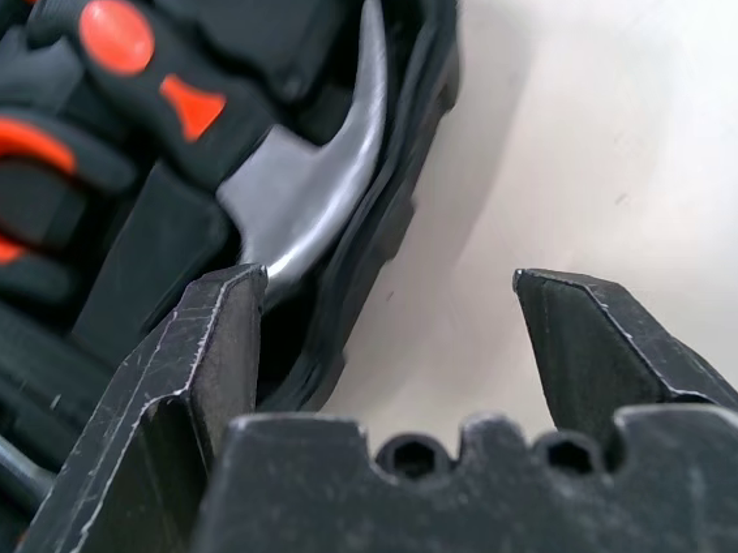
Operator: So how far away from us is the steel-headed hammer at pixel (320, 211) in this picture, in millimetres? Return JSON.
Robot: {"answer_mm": 117}
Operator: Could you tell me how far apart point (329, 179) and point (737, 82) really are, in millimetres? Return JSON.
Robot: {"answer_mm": 102}
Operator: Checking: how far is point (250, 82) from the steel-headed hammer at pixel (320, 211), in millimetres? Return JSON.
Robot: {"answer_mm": 45}
